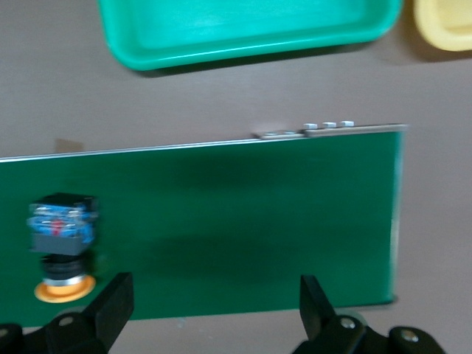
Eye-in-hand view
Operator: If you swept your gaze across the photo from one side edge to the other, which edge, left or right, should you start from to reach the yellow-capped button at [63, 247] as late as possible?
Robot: right
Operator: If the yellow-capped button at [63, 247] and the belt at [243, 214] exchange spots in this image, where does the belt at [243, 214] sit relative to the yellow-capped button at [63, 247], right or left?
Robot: left
